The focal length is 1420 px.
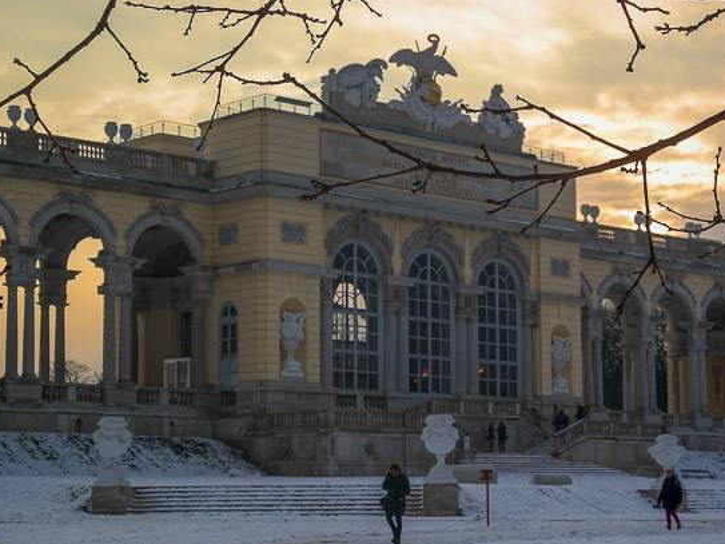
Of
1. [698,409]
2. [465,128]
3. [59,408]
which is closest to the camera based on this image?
[59,408]

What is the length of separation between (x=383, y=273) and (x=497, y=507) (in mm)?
15820

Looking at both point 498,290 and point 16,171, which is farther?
point 498,290

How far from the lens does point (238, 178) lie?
1786 inches

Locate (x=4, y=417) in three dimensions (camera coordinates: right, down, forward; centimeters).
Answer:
(-1016, 414, 4050)

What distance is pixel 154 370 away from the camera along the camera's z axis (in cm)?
4954

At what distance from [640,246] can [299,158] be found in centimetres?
1790

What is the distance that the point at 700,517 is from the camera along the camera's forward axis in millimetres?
33892

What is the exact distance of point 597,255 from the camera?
5721 centimetres

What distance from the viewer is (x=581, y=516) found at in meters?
33.5

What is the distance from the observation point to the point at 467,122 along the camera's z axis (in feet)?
165

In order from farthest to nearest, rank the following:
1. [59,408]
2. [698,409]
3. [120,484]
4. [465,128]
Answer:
1. [698,409]
2. [465,128]
3. [59,408]
4. [120,484]

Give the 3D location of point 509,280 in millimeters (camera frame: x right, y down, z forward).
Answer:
(5299, 291, 51046)

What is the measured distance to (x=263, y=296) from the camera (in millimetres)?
44195

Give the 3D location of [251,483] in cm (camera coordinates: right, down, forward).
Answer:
(-268, 510, 3425)

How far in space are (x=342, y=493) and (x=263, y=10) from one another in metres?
30.6

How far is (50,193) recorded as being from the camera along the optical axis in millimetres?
42845

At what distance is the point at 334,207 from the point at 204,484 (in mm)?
14660

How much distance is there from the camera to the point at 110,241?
4426 centimetres

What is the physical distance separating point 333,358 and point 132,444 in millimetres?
8208

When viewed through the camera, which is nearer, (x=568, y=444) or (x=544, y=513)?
(x=544, y=513)

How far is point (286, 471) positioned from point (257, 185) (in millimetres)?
9173

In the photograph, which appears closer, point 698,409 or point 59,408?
point 59,408
